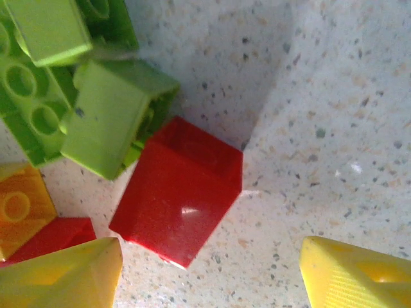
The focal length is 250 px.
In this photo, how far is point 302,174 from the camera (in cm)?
10.2

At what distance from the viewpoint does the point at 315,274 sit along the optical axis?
8.2cm

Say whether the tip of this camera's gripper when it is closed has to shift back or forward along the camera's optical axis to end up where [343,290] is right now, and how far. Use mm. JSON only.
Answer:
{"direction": "back", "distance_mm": 27}

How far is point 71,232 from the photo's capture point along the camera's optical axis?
118mm

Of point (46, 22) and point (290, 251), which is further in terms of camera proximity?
point (290, 251)

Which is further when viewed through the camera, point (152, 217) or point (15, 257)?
point (15, 257)

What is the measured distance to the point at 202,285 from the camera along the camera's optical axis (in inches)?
5.26

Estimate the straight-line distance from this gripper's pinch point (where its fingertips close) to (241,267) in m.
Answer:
0.041

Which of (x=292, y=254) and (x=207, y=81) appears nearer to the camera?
(x=207, y=81)

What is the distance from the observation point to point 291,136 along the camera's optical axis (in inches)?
3.83

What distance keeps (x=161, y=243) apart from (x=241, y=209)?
41 mm

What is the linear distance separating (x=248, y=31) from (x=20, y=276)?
99mm

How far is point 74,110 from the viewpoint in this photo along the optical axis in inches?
2.82

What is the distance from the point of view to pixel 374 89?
0.087m

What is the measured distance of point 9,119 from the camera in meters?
0.098

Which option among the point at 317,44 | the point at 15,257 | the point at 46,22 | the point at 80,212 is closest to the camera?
the point at 46,22

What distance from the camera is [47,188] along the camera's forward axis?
0.125 meters

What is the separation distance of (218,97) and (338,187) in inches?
2.39

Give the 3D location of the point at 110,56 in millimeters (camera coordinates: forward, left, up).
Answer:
(79, 30, 32)

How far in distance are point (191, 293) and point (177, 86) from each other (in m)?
0.111

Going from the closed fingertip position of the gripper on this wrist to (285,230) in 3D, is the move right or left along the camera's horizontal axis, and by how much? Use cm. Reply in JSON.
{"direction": "right", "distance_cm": 3.4}

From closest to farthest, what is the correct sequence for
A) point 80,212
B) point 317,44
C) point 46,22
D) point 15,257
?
point 46,22, point 317,44, point 15,257, point 80,212

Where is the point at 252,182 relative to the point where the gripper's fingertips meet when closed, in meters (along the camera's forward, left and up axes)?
(0.014, -0.018, 0.024)

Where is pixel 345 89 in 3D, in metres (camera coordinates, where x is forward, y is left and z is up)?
(0.088, -0.049, 0.024)

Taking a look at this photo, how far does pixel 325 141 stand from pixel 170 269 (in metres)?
0.099

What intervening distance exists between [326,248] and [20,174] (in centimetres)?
12.9

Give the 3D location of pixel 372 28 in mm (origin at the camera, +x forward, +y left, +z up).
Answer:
(80, -54, 41)
